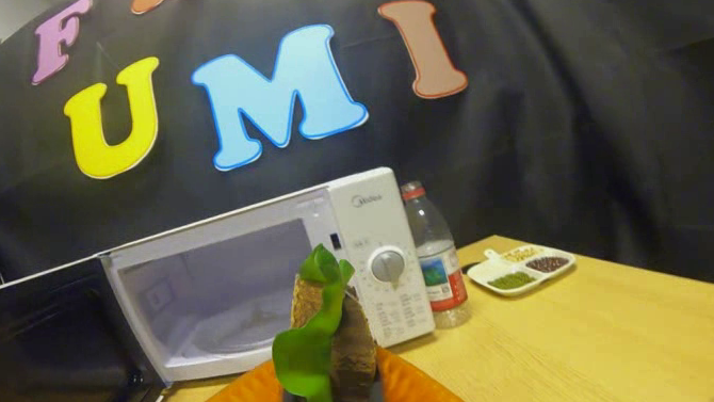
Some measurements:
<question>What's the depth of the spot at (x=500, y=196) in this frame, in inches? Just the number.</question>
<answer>30.6</answer>
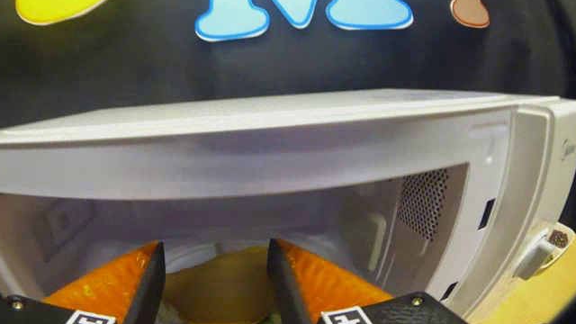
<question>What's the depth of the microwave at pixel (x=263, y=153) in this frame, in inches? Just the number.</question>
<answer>4.0</answer>
